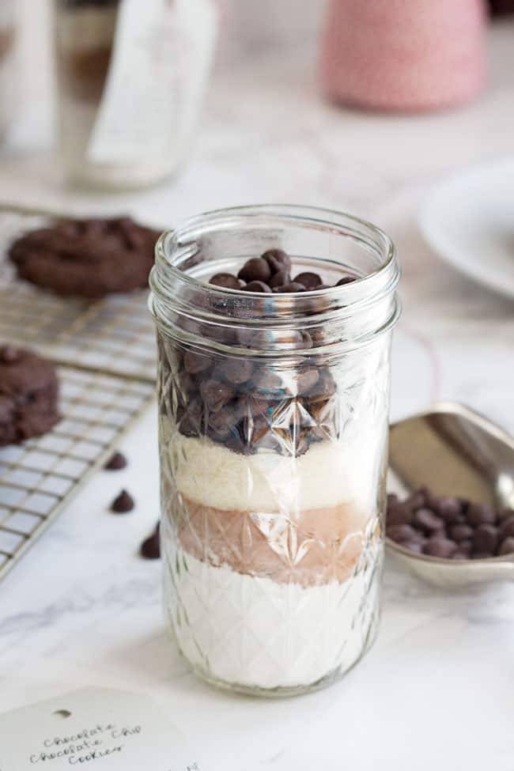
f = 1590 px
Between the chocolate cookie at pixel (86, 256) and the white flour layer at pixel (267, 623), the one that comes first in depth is the white flour layer.
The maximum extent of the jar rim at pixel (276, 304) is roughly 3 inches.
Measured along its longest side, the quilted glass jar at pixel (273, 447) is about 6 inches.
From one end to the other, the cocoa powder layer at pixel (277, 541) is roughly 2 inches.
